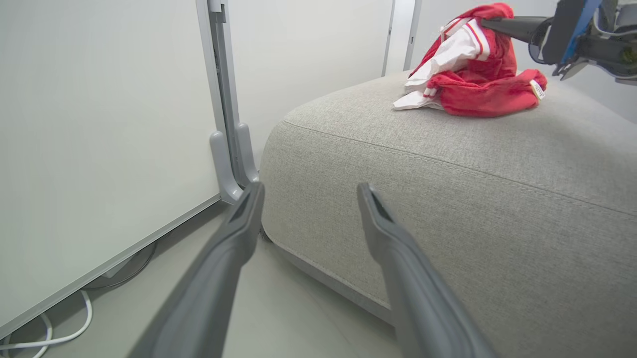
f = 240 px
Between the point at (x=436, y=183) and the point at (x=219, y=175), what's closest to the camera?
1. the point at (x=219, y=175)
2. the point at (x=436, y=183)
2
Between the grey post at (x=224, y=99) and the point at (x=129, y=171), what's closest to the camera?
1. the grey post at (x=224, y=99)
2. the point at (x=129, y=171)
2
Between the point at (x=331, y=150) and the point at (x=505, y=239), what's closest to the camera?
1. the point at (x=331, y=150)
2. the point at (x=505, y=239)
2
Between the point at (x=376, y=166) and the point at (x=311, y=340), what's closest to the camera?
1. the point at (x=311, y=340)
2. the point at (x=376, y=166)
2
